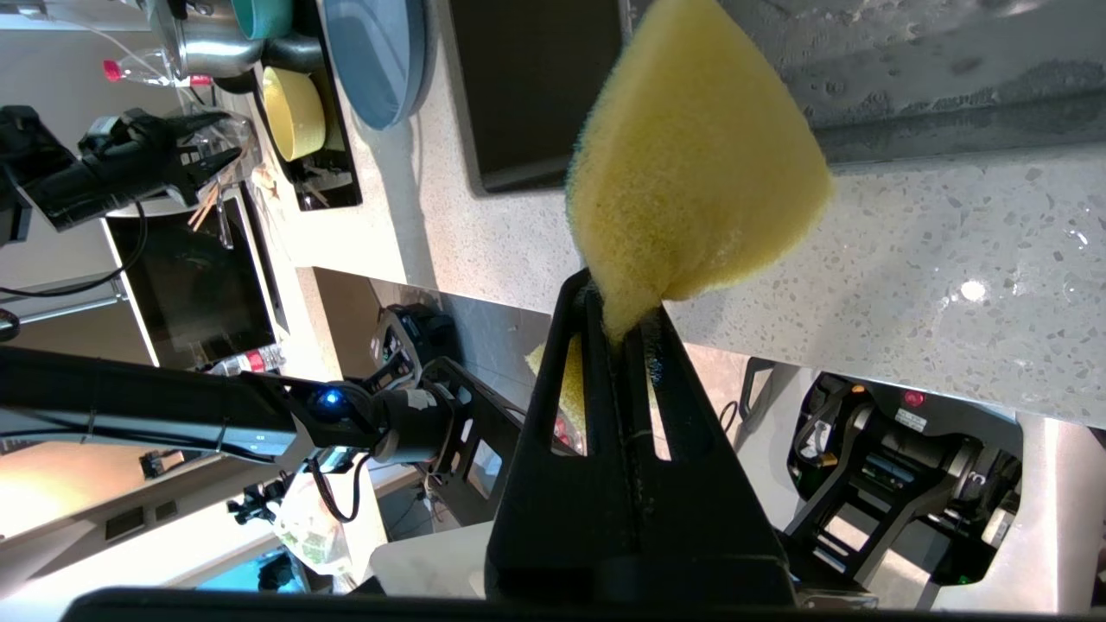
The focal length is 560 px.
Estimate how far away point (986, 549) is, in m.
0.866
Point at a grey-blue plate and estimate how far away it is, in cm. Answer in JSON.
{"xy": [374, 27], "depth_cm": 56.5}
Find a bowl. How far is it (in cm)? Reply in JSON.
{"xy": [289, 96], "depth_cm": 73.2}
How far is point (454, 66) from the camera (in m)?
0.495
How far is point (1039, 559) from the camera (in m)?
0.775
